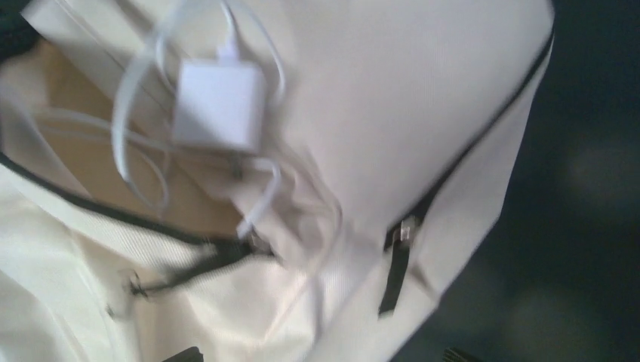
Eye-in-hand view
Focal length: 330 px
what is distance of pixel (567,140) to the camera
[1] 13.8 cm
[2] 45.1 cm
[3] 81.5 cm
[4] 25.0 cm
[4] 25.0 cm
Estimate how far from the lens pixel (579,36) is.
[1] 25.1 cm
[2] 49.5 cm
[1] 25.1 cm
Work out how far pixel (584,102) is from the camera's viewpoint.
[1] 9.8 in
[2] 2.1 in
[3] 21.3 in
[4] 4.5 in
[1] 9.8 in
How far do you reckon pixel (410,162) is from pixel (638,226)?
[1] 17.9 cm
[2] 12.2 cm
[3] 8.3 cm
[1] 17.9 cm
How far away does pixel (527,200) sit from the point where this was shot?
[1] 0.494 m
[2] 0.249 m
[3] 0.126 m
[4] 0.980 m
[2] 0.249 m
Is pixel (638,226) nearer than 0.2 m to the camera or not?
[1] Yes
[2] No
[2] No
